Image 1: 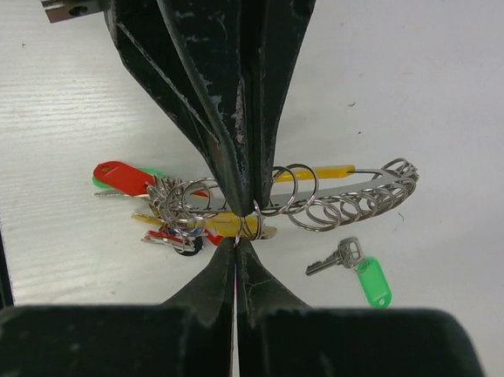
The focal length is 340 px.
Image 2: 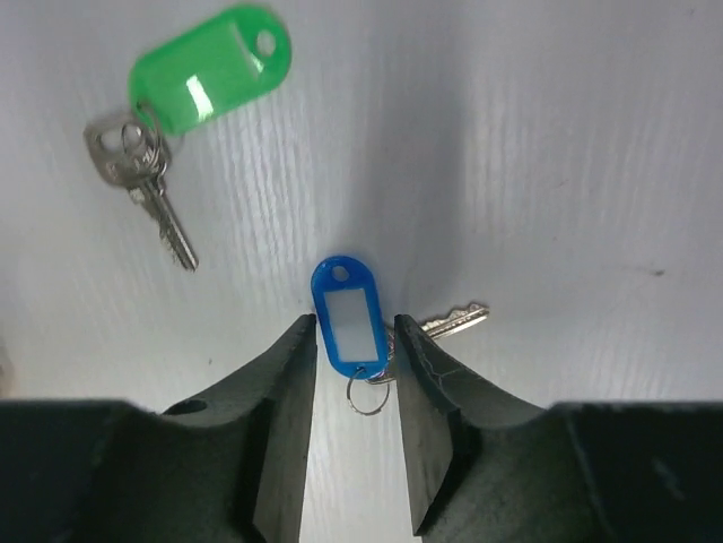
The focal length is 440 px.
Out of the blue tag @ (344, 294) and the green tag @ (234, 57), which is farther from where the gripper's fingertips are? the green tag
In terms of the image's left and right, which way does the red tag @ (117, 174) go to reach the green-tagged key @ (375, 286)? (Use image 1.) right
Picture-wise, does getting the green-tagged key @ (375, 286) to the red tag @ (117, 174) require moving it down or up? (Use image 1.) up
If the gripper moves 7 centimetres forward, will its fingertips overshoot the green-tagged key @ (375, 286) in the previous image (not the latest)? yes
